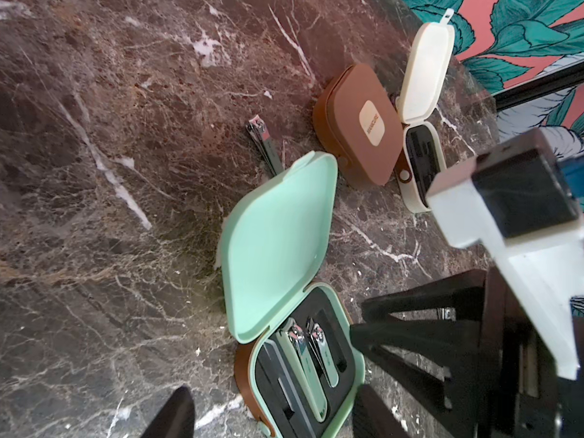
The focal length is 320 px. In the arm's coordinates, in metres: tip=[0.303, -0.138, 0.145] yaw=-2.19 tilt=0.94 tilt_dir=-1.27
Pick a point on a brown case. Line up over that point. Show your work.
Brown case: pixel (357, 122)
Going straight down, the gripper lands at: (129, 350)
Error right in the picture ≈ 0.194 m
Error up in the picture ≈ 0.191 m
Picture right, in the arm's axes = (cos(yaw), sin(yaw)) = (cos(-2.19), sin(-2.19)) = (-0.580, -0.814)
Picture up, in the arm's axes = (-sin(yaw), cos(yaw)) = (0.814, -0.580)
Move = error right · picture right + error up · picture up = 0.194 · (-0.580, -0.814) + 0.191 · (0.814, -0.580) = (0.043, -0.269) m
New position = tip + move = (0.303, -0.138) + (0.043, -0.269) = (0.346, -0.407) m
Length of the move = √(0.043² + (-0.269)²) = 0.272 m
Lined up already (within 0.02 m)? 0.272 ≥ 0.02, so no
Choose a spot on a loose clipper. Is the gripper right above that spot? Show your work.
Loose clipper: pixel (265, 143)
Going straight down, the gripper lands at: (129, 350)
Error right in the picture ≈ 0.091 m
Error up in the picture ≈ 0.147 m
Picture right, in the arm's axes = (cos(yaw), sin(yaw)) = (cos(-2.19), sin(-2.19)) = (-0.580, -0.814)
Picture up, in the arm's axes = (-sin(yaw), cos(yaw)) = (0.814, -0.580)
Move = error right · picture right + error up · picture up = 0.091 · (-0.580, -0.814) + 0.147 · (0.814, -0.580) = (0.067, -0.159) m
New position = tip + move = (0.303, -0.138) + (0.067, -0.159) = (0.370, -0.297) m
Length of the move = √(0.067² + (-0.159)²) = 0.173 m
Lined up (within 0.02 m)? 0.173 ≥ 0.02, so no
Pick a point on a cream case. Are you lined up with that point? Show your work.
Cream case: pixel (425, 68)
Going straight down, the gripper lands at: (129, 350)
Error right in the picture ≈ 0.294 m
Error up in the picture ≈ 0.280 m
Picture right, in the arm's axes = (cos(yaw), sin(yaw)) = (cos(-2.19), sin(-2.19)) = (-0.580, -0.814)
Picture up, in the arm's axes = (-sin(yaw), cos(yaw)) = (0.814, -0.580)
Move = error right · picture right + error up · picture up = 0.294 · (-0.580, -0.814) + 0.280 · (0.814, -0.580) = (0.057, -0.402) m
New position = tip + move = (0.303, -0.138) + (0.057, -0.402) = (0.360, -0.540) m
Length of the move = √(0.057² + (-0.402)²) = 0.406 m
Lined up (within 0.02 m)? 0.406 ≥ 0.02, so no
